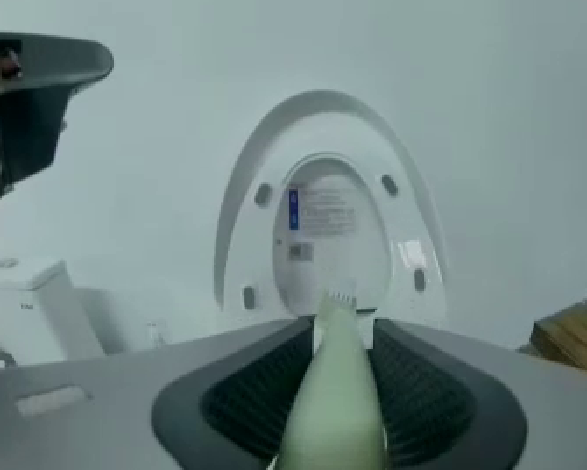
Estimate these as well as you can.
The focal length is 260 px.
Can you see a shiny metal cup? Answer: No.
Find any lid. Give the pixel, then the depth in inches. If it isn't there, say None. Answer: column 326, row 211, 20 inches
